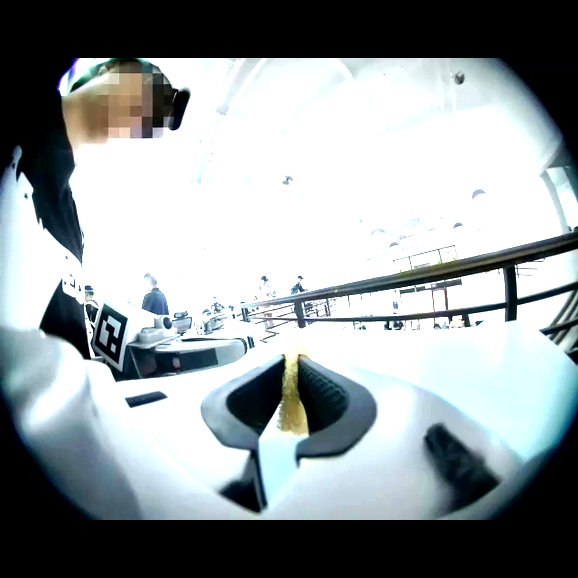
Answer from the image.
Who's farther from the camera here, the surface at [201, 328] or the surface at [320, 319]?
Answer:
The surface at [201, 328]
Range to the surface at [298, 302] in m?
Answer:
About 1.24 meters
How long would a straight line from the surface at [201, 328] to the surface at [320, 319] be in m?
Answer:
About 1.23 meters
